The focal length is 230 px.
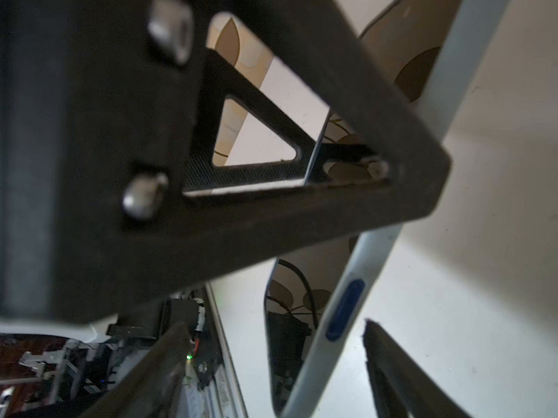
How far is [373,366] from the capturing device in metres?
0.09

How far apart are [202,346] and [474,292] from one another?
361 millimetres

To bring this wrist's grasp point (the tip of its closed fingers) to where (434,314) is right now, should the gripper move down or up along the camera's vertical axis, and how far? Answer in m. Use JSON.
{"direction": "down", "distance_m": 0.021}

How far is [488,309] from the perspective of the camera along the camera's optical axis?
150 millimetres

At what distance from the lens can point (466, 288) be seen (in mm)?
161

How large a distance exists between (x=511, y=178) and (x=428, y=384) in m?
0.16

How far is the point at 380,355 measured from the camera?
3.32 inches

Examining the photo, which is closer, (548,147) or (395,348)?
(395,348)

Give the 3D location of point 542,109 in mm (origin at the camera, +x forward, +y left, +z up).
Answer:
(156, -172, 61)

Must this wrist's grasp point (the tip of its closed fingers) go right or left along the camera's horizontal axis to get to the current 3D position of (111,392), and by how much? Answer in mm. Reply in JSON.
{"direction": "left", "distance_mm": 43}

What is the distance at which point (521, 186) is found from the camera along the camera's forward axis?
154 millimetres

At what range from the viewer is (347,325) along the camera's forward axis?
0.08m

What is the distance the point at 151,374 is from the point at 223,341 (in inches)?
12.48

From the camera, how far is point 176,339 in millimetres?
87

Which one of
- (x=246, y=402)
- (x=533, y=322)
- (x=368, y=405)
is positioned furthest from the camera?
(x=246, y=402)

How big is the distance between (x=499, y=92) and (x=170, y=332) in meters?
0.25

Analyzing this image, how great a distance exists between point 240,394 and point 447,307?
0.858 feet

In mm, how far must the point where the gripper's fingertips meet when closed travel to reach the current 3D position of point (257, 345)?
232

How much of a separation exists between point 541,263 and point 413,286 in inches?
2.78

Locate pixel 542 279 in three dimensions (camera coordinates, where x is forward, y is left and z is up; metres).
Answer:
(0.137, -0.148, -0.037)

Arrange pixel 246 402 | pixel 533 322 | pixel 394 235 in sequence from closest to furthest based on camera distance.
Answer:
pixel 394 235, pixel 533 322, pixel 246 402

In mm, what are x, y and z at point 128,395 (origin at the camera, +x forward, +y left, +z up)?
(62, 40, -46)

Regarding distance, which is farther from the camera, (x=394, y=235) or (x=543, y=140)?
(x=543, y=140)

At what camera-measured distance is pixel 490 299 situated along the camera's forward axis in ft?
0.49

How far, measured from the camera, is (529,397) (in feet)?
0.43

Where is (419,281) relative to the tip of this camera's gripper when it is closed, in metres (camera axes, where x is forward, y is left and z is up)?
(0.086, -0.109, -0.002)

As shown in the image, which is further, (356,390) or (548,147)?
(356,390)
